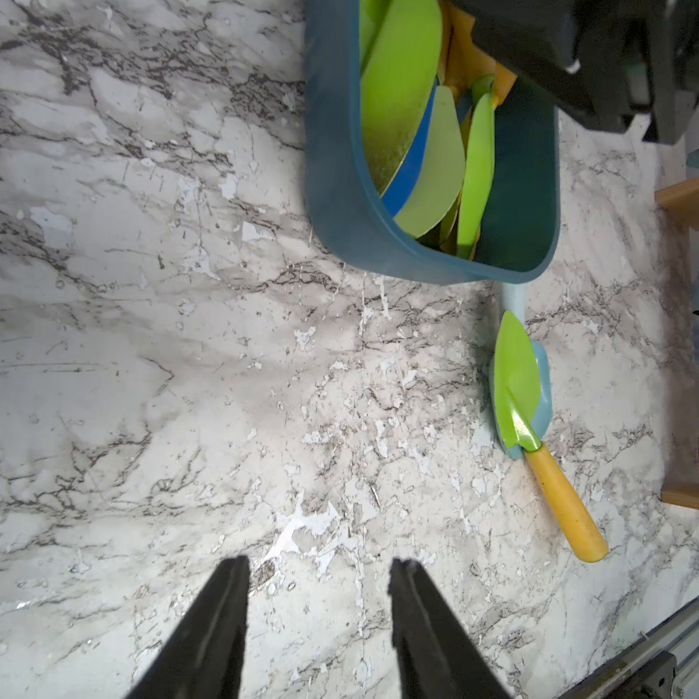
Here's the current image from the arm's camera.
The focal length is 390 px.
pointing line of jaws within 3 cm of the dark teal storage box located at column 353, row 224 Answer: No.
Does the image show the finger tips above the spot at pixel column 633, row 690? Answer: Yes.
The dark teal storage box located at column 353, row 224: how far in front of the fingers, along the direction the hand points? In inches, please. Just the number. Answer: 5.3
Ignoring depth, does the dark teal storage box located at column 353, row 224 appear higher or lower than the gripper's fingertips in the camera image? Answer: Higher.
